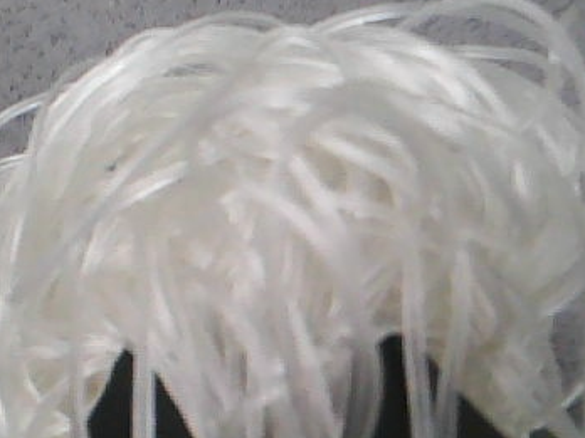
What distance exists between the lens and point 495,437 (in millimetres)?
85

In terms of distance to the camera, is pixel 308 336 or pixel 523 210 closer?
pixel 308 336

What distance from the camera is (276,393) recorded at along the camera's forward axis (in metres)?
0.095

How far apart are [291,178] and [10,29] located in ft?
1.318

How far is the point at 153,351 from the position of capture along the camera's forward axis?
0.099 meters

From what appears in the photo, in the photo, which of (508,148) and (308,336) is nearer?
(308,336)

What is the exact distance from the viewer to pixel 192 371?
0.098 meters

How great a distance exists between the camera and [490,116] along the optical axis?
13.5 cm

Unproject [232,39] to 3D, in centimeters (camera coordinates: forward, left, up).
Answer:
(13.9, 1.0, 3.1)

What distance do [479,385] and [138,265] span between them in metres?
0.050

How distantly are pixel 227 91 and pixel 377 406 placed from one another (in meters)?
0.059

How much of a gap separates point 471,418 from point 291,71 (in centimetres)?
6.4

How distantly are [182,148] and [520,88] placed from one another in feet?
0.217

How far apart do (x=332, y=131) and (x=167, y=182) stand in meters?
0.025

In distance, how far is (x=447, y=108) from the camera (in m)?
0.131

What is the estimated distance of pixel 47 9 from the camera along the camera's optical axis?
0.474m

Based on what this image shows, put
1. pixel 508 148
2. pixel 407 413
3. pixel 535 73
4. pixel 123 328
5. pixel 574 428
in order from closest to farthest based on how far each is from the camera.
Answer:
pixel 407 413, pixel 123 328, pixel 508 148, pixel 574 428, pixel 535 73

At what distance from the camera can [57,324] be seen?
127 mm

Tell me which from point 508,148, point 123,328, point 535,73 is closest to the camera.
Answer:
point 123,328

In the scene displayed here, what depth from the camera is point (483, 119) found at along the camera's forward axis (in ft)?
0.439

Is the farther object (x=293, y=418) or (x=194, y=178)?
(x=194, y=178)

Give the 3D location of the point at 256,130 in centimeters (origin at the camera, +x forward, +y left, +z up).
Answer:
(12.2, 0.5, 1.3)

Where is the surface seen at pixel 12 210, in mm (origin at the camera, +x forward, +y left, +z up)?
(134, 46, 1)
